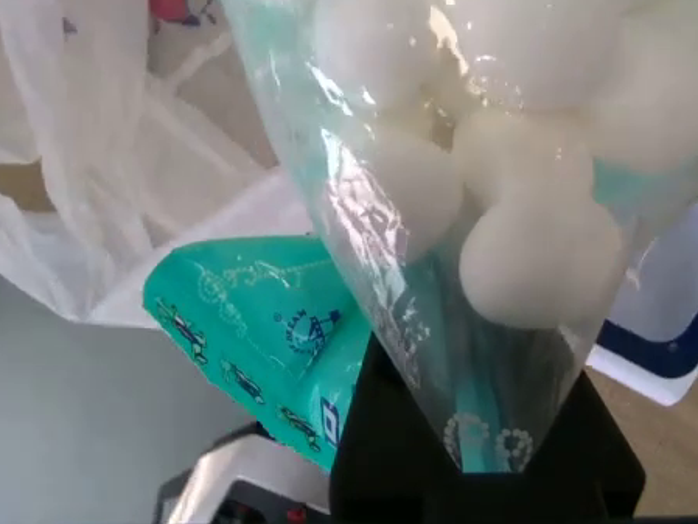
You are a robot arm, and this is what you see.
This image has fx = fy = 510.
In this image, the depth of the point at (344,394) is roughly 11 centimetres.
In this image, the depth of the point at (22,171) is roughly 27 centimetres.
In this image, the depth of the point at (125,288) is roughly 24 centimetres.
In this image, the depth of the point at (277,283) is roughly 11 centimetres.
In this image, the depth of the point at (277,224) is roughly 21 centimetres.
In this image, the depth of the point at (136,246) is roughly 29 centimetres.
